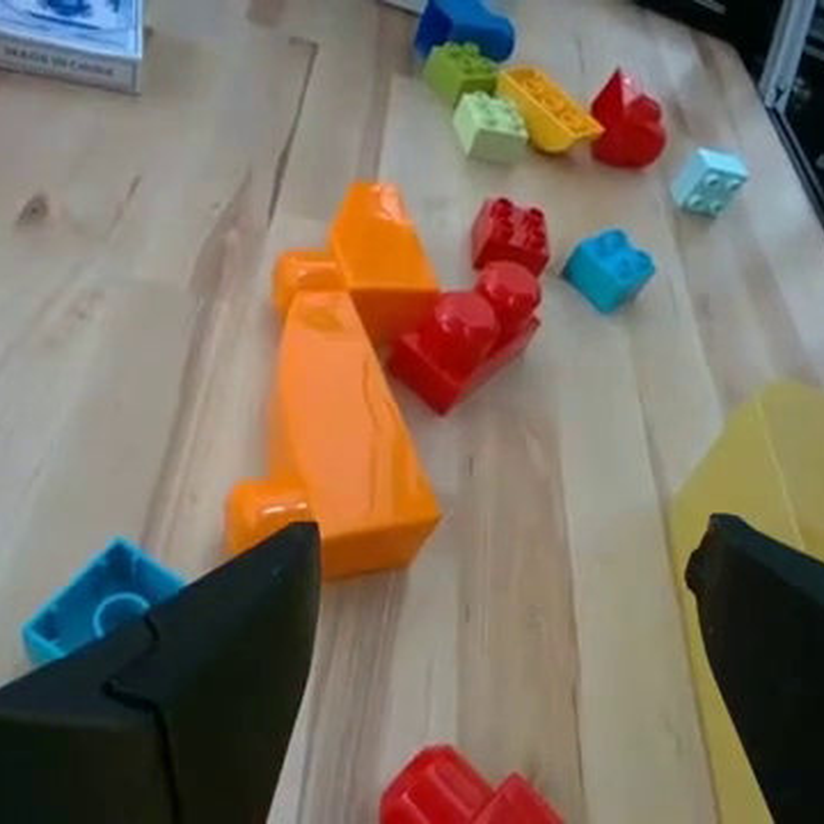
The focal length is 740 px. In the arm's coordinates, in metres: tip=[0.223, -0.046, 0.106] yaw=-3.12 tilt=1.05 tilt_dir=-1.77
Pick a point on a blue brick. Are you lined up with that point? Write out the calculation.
Blue brick: pixel (92, 614)
Going straight down, the gripper lands at: (320, 753)
Gap right in the image ≈ -0.065 m
Gap up in the image ≈ 0.022 m
Image right, in the arm's axes = (cos(yaw), sin(yaw)) = (cos(-3.12), sin(-3.12)) = (-1.000, -0.022)
Image up, in the arm's axes = (-sin(yaw), cos(yaw)) = (0.022, -1.000)
Move = gap right · image right + gap up · image up = -0.065 · (-1.000, -0.022) + 0.022 · (0.022, -1.000) = (0.065, -0.021) m
Target = tip + move = (0.223, -0.046) + (0.065, -0.021) = (0.288, -0.067) m
Distance to move = √(0.065² + (-0.021)²) = 0.068 m
Lined up (within 0.02 m)? 0.068 ≥ 0.02, so no
